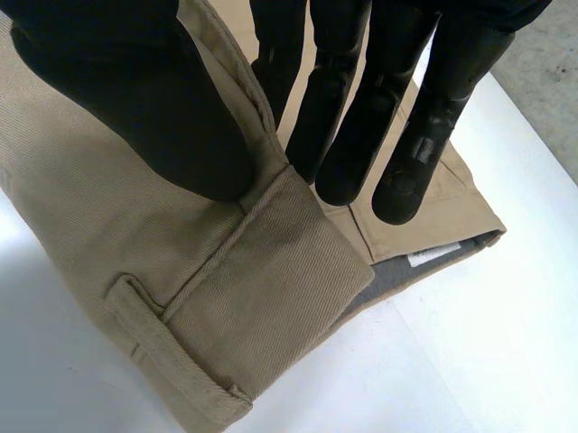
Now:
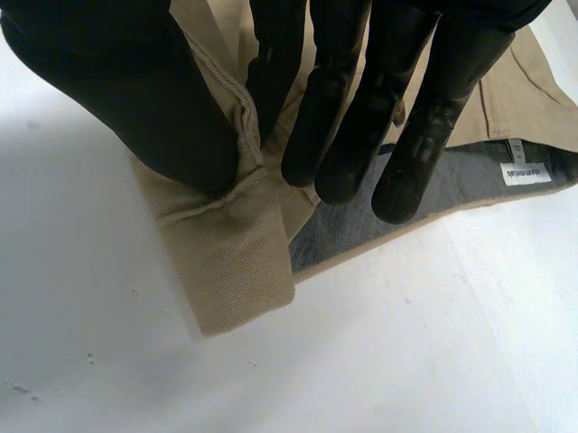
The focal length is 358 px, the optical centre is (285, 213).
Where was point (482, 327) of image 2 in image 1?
[409, 342]
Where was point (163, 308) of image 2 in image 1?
[102, 379]
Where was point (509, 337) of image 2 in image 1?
[436, 347]
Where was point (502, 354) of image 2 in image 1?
[431, 363]
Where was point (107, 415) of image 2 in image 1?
out of view
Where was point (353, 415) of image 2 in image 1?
out of view
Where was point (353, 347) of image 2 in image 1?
[286, 383]
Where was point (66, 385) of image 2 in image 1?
out of view
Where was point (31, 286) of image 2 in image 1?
out of view
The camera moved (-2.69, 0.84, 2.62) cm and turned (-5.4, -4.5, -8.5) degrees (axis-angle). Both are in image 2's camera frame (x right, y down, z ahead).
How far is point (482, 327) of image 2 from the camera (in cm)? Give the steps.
Match in image 1: (409, 342)
Lens distortion: small
Corrected for the turn = (409, 342) rotated by (5.4, 4.5, 8.5) degrees = (419, 327)
Parallax in x = 419 - 482 = -63 px
Pixels from centre = 419 - 285 = 134 px
Depth = (focal length * move right - pixels from centre * move ahead) / parallax = (358 * (-2.69) - 134 * 2.62) / (-63) = (-963.02 - 351.08) / (-63) = -1314.1 / (-63) = 20.9 cm
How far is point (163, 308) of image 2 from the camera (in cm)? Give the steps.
Match in image 1: (102, 379)
Lens distortion: small
Corrected for the turn = (102, 379) rotated by (5.4, 4.5, 8.5) degrees = (123, 310)
Parallax in x = 123 - 163 = -40 px
Pixels from centre = 123 - 285 = -162 px
Depth = (focal length * move right - pixels from centre * move ahead) / parallax = (358 * (-2.69) - (-162) * 2.62) / (-40) = (-963.02 - (-424.44)) / (-40) = -538.58 / (-40) = 13.5 cm
